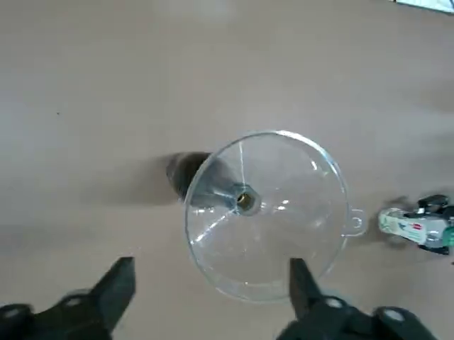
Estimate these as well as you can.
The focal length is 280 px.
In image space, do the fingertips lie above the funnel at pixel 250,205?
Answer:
No.
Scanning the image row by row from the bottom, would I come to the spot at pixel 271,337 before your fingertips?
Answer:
Yes.
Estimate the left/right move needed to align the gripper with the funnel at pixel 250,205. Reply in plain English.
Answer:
The horizontal offset in the image from the tool tip to the funnel at pixel 250,205 is 2.7 cm right.
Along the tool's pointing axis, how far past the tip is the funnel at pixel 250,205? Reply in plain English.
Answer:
The remaining forward travel before the fingers are even with the funnel at pixel 250,205 is 11.2 cm.
